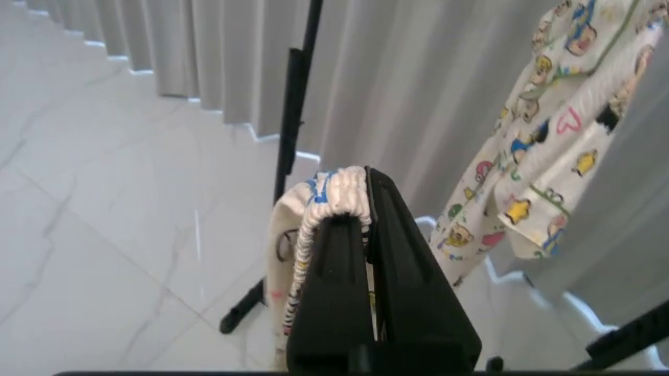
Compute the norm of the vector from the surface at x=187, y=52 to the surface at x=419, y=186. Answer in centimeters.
~118.5cm.

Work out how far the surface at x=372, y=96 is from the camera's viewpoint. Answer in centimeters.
~123.1cm.

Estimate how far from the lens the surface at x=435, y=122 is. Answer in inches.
~45.5in.

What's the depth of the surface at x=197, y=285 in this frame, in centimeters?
~99.9cm.

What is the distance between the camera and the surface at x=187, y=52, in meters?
~1.518m.

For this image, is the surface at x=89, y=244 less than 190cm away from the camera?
Yes.

